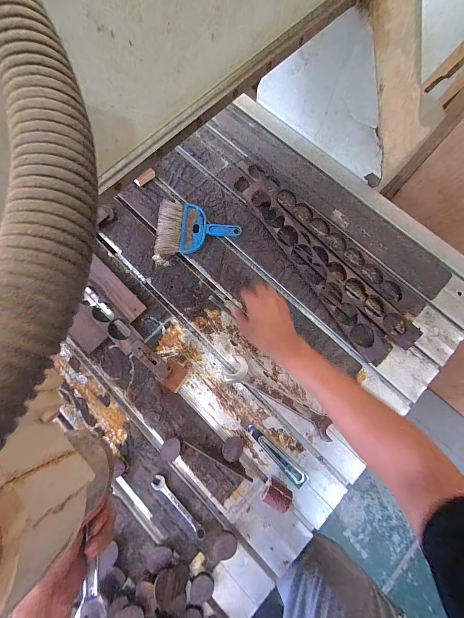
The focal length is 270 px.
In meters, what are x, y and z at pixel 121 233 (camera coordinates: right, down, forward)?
(-0.258, -0.177, 0.623)

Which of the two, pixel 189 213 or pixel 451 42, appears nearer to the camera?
pixel 189 213

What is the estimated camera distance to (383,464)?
33.7cm

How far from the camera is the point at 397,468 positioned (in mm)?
321

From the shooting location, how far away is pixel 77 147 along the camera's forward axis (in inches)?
3.45

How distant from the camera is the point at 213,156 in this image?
67.6 cm

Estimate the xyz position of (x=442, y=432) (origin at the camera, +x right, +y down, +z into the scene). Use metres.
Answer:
(0.971, 0.570, 1.231)

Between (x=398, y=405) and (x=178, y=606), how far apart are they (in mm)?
525

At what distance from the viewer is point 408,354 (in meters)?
0.555

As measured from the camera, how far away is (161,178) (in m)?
0.658

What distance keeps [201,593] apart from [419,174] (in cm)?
111.0

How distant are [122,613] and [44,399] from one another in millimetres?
430

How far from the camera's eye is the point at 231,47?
0.932 feet

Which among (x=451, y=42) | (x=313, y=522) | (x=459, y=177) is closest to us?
(x=313, y=522)

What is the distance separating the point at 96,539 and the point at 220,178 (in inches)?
27.93

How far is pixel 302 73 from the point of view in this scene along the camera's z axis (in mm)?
578

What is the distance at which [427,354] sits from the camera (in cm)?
55.6

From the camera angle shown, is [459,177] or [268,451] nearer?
[268,451]

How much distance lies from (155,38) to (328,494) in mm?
677

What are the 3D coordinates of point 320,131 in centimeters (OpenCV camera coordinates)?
(21.5, -43.0, 64.4)

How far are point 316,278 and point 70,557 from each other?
58.2cm

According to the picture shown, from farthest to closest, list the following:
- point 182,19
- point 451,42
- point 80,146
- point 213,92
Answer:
point 451,42 > point 213,92 > point 182,19 > point 80,146

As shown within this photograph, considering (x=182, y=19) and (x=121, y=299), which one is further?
(x=121, y=299)
